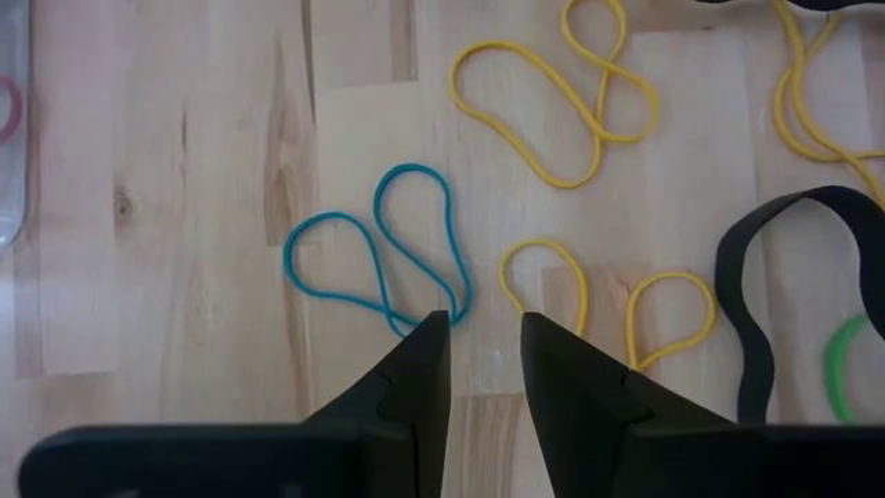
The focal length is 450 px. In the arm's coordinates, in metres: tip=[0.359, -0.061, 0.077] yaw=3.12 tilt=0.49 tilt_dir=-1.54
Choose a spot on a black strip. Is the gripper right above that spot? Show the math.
Black strip: at (855, 208)
Spot straight below the gripper: (477, 325)
Gap right in the picture ≈ 0.145 m
Gap up in the picture ≈ 0.045 m
Picture right, in the arm's axes = (cos(yaw), sin(yaw)) = (cos(3.12), sin(3.12)) = (-1.000, 0.022)
Picture up, in the arm's axes = (-sin(yaw), cos(yaw)) = (-0.022, -1.000)
Move = gap right * picture right + gap up * picture up = 0.145 * (-1.000, 0.022) + 0.045 * (-0.022, -1.000) = (-0.146, -0.042) m
New position = tip + move = (0.359, -0.061) + (-0.146, -0.042) = (0.213, -0.103) m
Length of the move = sqrt((-0.146)^2 + (-0.042)^2) = 0.152 m
Lined up (within 0.02 m)? 0.152 >= 0.02, so no
